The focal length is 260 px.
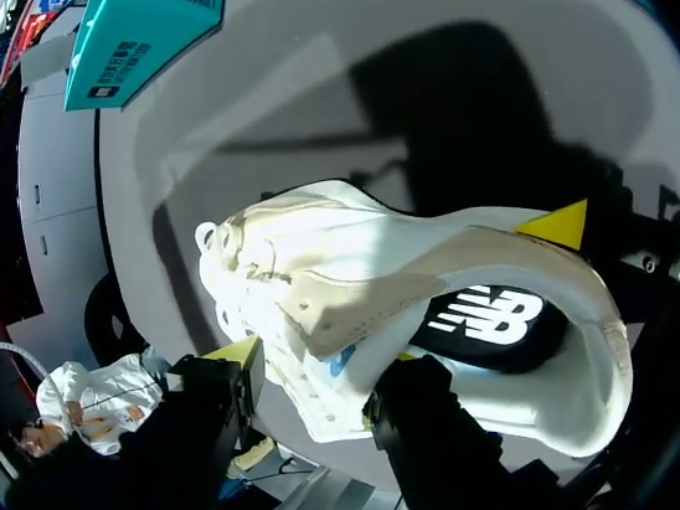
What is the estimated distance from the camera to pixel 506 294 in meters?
0.112

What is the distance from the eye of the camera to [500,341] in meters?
0.115

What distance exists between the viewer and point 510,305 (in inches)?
4.39

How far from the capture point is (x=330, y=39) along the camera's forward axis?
14.6cm

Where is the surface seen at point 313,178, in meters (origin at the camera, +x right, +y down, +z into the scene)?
(-0.020, -0.057, 0.190)

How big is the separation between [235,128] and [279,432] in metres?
0.429

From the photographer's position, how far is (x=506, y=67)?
0.104 metres

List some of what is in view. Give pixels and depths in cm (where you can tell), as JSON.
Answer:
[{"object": "dark insole", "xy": [492, 318], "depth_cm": 11.7}, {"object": "shoe tongue", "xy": [310, 344]}]

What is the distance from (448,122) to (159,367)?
127.2cm

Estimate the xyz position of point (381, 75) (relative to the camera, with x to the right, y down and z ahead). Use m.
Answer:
(0.030, -0.118, 0.143)

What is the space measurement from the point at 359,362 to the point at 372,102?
15.4 cm

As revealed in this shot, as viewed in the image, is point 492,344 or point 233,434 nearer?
point 233,434

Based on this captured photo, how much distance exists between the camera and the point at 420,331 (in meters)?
0.139

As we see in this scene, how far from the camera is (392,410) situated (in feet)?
0.229

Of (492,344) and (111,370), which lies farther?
(111,370)

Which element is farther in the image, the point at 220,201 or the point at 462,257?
the point at 220,201

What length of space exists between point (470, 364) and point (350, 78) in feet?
0.637

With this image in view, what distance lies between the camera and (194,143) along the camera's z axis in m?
0.244
